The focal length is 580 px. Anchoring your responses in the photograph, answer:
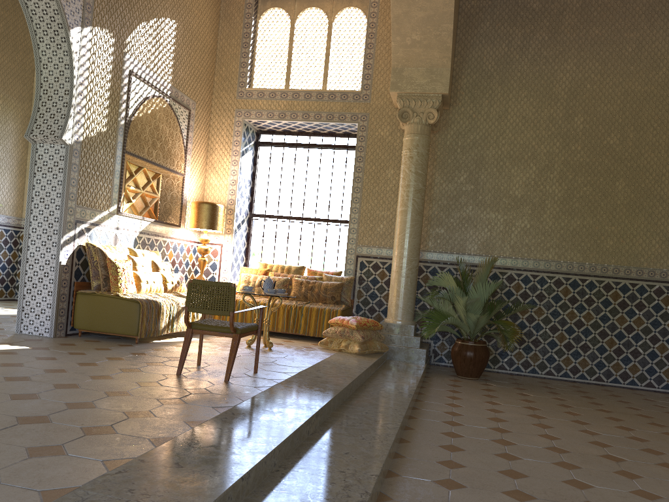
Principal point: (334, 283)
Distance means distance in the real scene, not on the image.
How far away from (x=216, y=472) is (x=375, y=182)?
10142 mm

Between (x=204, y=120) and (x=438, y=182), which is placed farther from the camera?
(x=204, y=120)

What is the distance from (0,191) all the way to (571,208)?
534 inches

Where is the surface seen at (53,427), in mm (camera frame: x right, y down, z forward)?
(-2225, 1140, 4586)

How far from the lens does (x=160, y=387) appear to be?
6.36 m

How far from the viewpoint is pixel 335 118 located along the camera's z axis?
13.4 m

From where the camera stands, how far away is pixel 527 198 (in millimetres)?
12544

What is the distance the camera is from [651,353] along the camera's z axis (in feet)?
39.4

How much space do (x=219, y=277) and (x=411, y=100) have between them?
19.9ft

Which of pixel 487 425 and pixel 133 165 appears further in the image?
pixel 133 165

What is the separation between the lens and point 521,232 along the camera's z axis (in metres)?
12.6

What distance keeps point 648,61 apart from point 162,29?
1003 centimetres

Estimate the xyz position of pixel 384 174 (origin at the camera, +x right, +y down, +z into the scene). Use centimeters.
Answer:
(114, -248, 1321)

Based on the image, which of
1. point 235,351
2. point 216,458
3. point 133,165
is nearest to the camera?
point 216,458

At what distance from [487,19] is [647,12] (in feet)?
10.7

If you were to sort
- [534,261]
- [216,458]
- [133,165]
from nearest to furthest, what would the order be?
1. [216,458]
2. [133,165]
3. [534,261]

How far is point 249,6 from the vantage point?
1392cm

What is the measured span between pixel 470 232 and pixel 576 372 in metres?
3.74

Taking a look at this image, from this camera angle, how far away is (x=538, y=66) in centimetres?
1252

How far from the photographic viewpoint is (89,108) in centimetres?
966

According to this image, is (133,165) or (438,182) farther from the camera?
(438,182)

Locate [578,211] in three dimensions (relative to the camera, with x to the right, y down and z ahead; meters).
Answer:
(5.19, -1.53, 12.31)

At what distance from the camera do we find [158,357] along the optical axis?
27.3 ft
